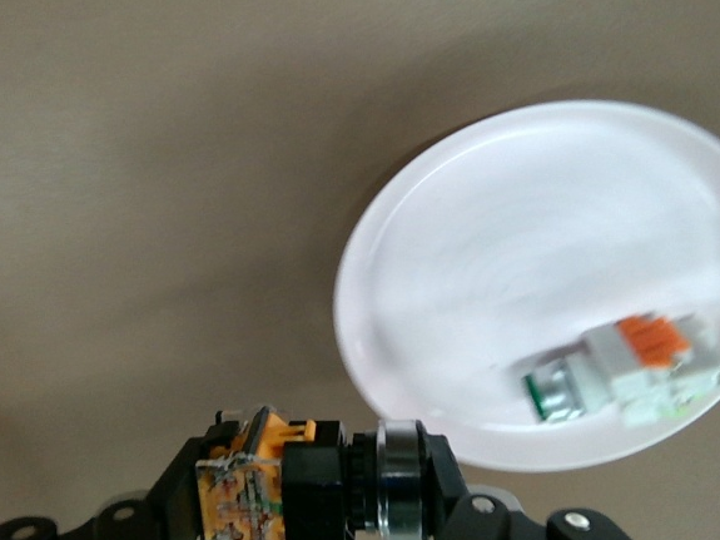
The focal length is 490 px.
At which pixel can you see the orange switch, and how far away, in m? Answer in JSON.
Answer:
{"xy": [302, 495], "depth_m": 0.130}

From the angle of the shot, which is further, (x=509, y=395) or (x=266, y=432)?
(x=509, y=395)

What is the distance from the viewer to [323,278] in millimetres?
240

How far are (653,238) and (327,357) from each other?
0.165 metres

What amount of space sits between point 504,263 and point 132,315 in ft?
0.642

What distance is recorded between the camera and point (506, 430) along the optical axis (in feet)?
0.861

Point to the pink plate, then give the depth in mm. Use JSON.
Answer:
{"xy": [534, 251], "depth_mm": 220}

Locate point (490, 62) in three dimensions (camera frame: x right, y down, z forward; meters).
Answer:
(0.051, -0.081, 0.191)

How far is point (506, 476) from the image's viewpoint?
287 millimetres

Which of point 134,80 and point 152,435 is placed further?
point 152,435

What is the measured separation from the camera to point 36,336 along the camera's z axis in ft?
0.896

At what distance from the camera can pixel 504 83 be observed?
0.638ft

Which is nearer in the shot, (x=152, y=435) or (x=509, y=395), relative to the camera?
(x=509, y=395)

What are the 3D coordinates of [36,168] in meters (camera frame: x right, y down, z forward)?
(-0.155, -0.049, 0.228)

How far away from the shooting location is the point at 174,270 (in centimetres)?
24.5

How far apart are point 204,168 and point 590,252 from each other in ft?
0.585

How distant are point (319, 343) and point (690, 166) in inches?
7.25

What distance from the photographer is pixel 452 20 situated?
0.187m

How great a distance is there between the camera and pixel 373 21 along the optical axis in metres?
0.189

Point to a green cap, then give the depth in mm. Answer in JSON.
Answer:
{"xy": [535, 397], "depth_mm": 228}
